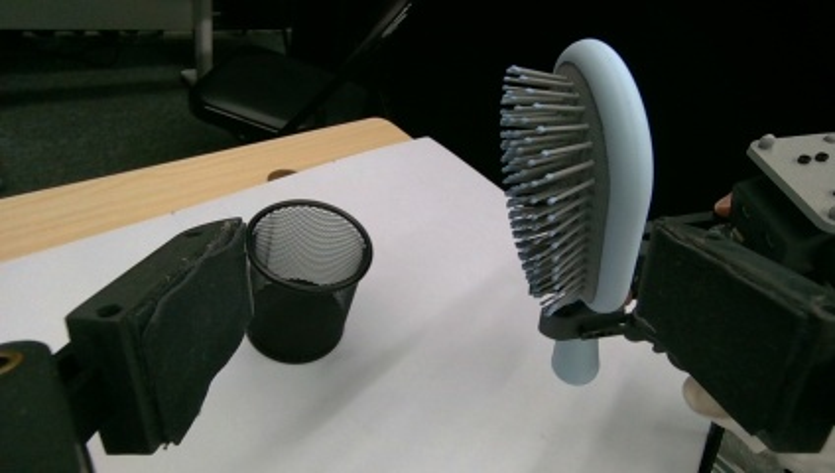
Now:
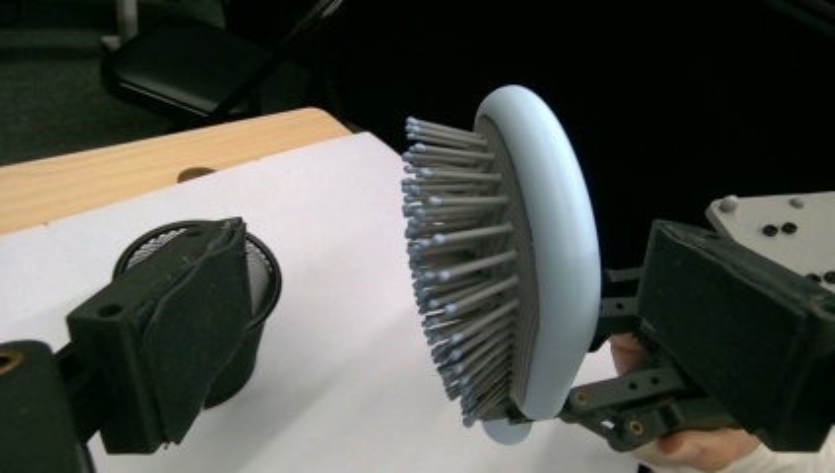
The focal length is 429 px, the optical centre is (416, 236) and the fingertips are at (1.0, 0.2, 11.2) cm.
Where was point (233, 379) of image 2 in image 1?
[324, 339]
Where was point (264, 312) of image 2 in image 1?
[355, 277]
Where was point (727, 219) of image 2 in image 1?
[765, 154]
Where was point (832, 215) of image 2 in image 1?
out of view
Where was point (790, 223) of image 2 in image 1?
[823, 153]
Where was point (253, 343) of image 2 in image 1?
[342, 308]
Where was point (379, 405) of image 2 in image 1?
[456, 363]
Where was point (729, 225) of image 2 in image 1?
[767, 158]
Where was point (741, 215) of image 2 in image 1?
[778, 150]
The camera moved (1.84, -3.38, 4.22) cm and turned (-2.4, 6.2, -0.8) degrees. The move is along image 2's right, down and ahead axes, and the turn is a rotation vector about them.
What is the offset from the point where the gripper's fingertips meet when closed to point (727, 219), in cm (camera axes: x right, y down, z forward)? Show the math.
In image 1: (765, 154)
Lens distortion: small
With the camera's turn undone = (765, 154) rotated by (2.4, -6.2, 0.8) degrees = (697, 146)
Disparity in y = 146 - 219 = -73 px
Pixels from centre = 146 - 236 = -90 px
Depth = (focal length * move down - pixels from centre * move ahead) / disparity = (429 * (-3.38) - (-90) * 4.22) / (-73) = (-1450.02 - (-379.8)) / (-73) = -1070.22 / (-73) = 14.7 cm
Right of the camera = (x - centre x) * depth / focal length = (727 - 416) * 14.7 / 429 = 10.7 cm
Down from the camera = (y - centre y) * depth / focal length = (219 - 236) * 14.7 / 429 = -0.6 cm
From the fingertips = (right, down, depth) - fingertips = (10.7, -0.6, 14.7) - (1.0, 0.2, 11.2) = (9.7, -0.8, 3.5) cm
If I closed now, would that point be between the fingertips? no
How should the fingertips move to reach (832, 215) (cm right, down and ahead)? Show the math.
In image 1: out of view, so can't triangulate
Estimated depth ≈ 14.3 cm
Right of the camera = (x - centre x) * depth / focal length = (832 - 416) * 14.3 / 429 = 13.9 cm
Down from the camera = (y - centre y) * depth / focal length = (215 - 236) * 14.3 / 429 = -0.7 cm
From the fingertips = (right, down, depth) - fingertips = (13.9, -0.7, 14.3) - (1.0, 0.2, 11.2) = (12.9, -0.9, 3.1) cm
If I closed now, would that point be between the fingertips? no
